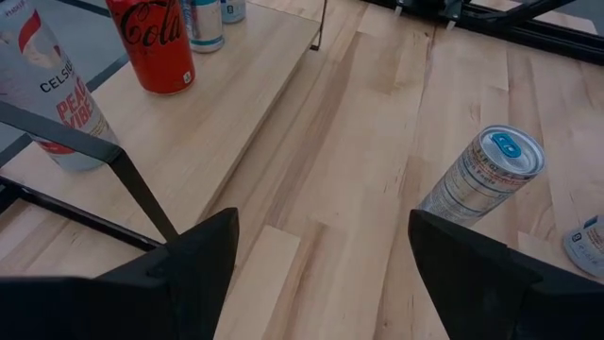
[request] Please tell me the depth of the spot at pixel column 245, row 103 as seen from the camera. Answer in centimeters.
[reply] Approximately 37cm.
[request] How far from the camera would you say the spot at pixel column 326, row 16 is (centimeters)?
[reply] Approximately 58cm.
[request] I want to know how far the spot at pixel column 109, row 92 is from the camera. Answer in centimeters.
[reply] Somewhere near 36cm.
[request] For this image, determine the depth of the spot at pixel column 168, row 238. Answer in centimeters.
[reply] Roughly 24cm from the viewpoint.
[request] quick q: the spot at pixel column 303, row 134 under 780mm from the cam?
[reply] Yes.
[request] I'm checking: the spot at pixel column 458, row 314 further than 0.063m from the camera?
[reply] Yes.
